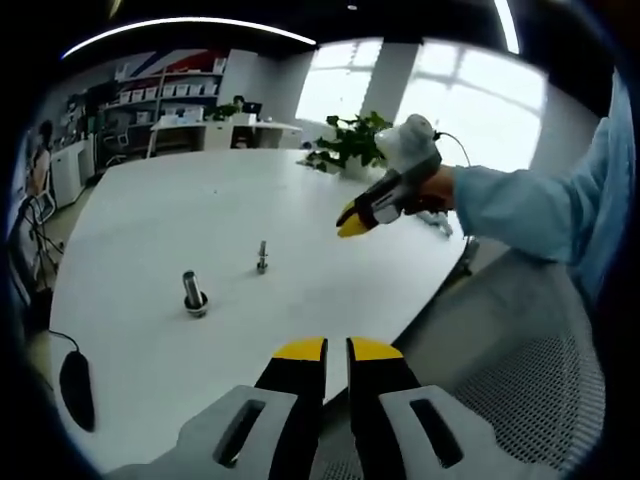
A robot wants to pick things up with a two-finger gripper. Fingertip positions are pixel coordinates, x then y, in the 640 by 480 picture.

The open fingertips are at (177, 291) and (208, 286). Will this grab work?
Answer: Yes

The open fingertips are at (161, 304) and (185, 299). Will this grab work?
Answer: No

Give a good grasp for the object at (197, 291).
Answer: [[179, 297], [206, 286]]

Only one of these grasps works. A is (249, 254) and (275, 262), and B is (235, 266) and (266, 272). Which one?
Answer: A

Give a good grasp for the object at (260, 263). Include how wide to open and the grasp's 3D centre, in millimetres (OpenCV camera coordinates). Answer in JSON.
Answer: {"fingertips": [[247, 256], [277, 259]], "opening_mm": 51, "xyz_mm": [-117, 25, 337]}

